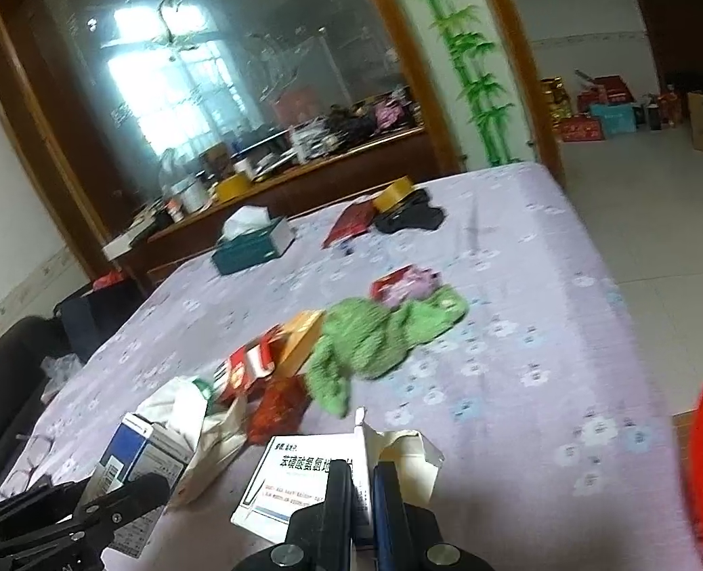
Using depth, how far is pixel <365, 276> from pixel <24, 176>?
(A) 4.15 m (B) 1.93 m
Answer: B
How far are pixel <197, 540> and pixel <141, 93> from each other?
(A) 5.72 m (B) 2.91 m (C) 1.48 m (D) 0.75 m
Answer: C
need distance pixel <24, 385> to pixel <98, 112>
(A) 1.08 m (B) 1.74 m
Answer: A
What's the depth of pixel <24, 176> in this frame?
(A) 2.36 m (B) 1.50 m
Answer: B
